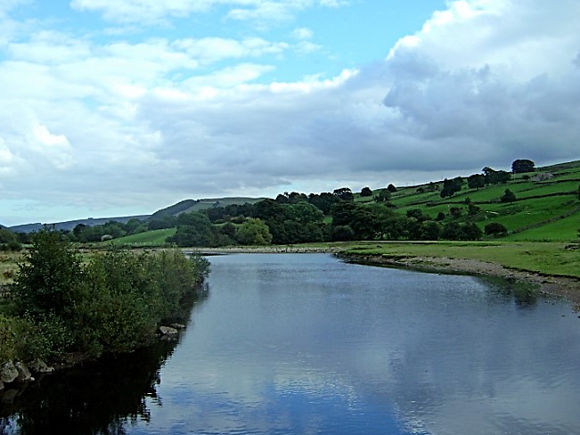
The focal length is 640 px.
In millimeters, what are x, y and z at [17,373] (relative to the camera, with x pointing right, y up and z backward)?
(-11317, -6454, -26360)

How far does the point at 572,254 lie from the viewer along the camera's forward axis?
7253 centimetres

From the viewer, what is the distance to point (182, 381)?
1066 inches

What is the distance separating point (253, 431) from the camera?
20.6m

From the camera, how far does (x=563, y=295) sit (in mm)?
51558

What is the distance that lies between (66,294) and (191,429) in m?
12.6

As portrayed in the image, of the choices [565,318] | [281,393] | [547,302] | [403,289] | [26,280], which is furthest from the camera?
[403,289]

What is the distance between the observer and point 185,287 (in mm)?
58314

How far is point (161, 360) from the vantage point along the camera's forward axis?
3138 cm

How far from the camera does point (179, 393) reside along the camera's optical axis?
83.0 ft

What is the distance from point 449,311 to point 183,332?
1885 centimetres

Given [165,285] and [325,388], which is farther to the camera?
[165,285]

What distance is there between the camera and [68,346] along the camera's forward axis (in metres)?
29.9

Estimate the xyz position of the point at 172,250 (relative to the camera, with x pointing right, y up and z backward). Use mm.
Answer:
(-11395, -3239, -61732)

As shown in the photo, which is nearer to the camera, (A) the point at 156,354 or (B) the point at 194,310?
(A) the point at 156,354

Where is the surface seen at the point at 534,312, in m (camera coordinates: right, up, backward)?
(16.63, -6.47, -43.58)

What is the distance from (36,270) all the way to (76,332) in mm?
3692

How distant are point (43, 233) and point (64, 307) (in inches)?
166

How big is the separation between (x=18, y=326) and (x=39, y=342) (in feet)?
3.81

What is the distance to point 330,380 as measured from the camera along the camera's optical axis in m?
26.8

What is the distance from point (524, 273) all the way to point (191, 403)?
53.1 metres

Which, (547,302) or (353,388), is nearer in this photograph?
(353,388)

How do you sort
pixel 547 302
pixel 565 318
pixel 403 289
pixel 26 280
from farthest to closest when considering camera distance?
pixel 403 289
pixel 547 302
pixel 565 318
pixel 26 280
